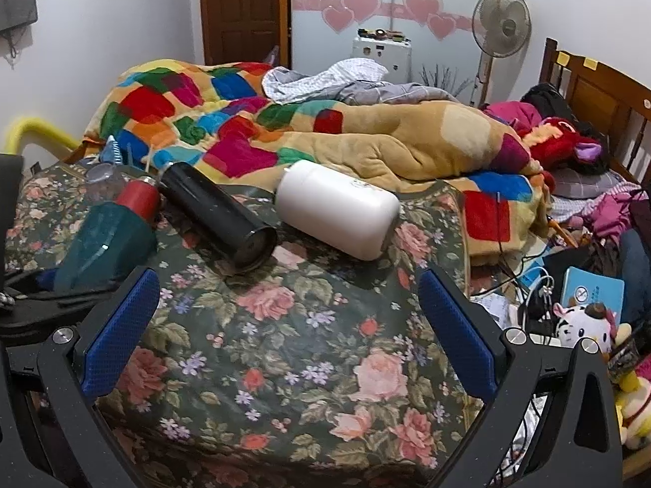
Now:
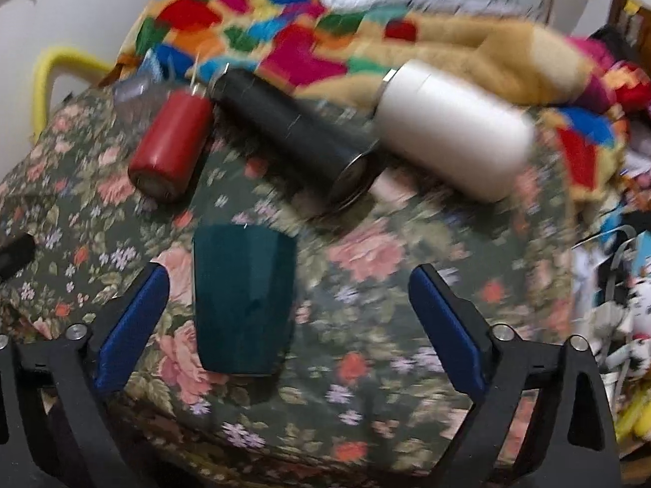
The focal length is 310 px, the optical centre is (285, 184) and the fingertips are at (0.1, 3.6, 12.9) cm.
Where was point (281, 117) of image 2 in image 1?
[205, 203]
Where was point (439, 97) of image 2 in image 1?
[321, 187]
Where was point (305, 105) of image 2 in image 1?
[226, 194]
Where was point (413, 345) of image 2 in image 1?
[301, 364]
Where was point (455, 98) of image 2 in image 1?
[333, 186]
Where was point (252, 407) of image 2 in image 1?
[181, 406]
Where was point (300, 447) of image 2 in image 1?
[217, 437]
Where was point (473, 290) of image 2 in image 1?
[350, 326]
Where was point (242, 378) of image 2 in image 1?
[174, 385]
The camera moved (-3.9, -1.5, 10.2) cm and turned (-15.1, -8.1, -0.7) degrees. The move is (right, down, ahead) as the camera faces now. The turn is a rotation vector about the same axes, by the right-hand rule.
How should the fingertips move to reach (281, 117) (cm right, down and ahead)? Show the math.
Same point in image 1: (205, 203)
Lens distortion: too large to triangulate
Depth: about 25.5 cm
Right of the camera = (x - centre x) * depth / focal length = (281 - 285) * 25.5 / 310 = -0.3 cm
Down from the camera = (y - centre y) * depth / focal length = (117 - 184) * 25.5 / 310 = -5.5 cm
Offset = (right, down, depth) - fingertips = (-0.3, -5.5, 25.5) - (0.1, 3.6, 12.9) = (-0.4, -9.1, 12.6) cm
Would closing now pinch that exact spot? no
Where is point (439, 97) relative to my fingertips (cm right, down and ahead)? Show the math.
Same point in image 1: (321, 187)
Lens distortion: too large to triangulate
Depth: about 22.0 cm
Right of the camera: about 12.3 cm
Down from the camera: about -7.0 cm
Offset = (right, down, depth) - fingertips = (12.3, -7.0, 22.0) - (0.1, 3.6, 12.9) = (12.2, -10.6, 9.1) cm
Would closing now pinch that exact spot? no
